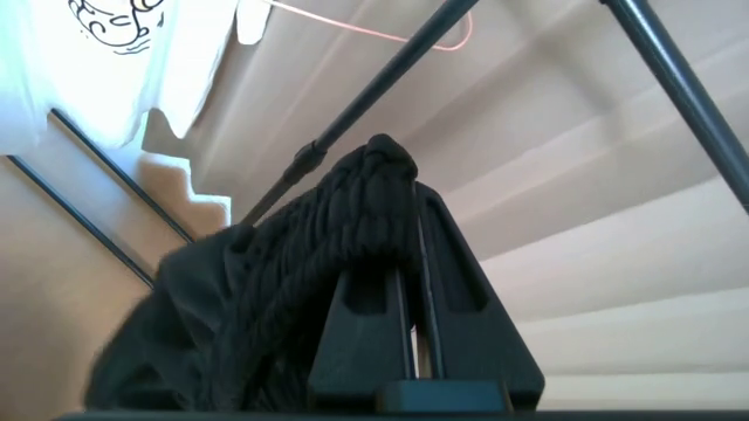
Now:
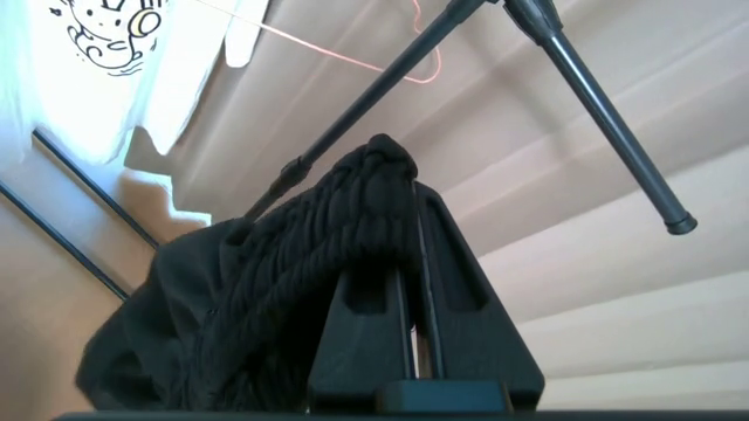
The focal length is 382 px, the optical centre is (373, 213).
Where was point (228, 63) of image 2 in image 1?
[240, 41]
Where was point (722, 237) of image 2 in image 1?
out of view
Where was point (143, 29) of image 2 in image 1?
[147, 3]
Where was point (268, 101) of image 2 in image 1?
[285, 79]
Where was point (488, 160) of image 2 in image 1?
[526, 144]
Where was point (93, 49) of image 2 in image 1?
[95, 25]
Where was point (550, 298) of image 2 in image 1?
[590, 296]
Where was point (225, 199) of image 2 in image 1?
[244, 182]
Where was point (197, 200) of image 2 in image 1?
[215, 183]
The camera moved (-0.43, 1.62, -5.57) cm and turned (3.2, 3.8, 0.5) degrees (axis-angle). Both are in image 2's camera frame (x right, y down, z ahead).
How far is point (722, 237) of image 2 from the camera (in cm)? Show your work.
Match in image 1: out of view, so can't triangulate
Depth ≈ 56.6 cm
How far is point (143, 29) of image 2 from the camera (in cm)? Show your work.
Match in image 1: (147, 3)
Lens distortion: small
With the camera's turn undone = (147, 3) rotated by (-3.2, -3.8, -0.5) degrees = (117, 24)
Shift in x = 117 - 143 = -26 px
Pixels from centre = 117 - 373 = -256 px
Depth = (focal length * move right - pixels from centre * move ahead) / shift = (382 * (-0.43) - (-256) * (-5.57)) / (-26) = (-164.26 - 1425.92) / (-26) = -1590.18 / (-26) = 61.2 cm
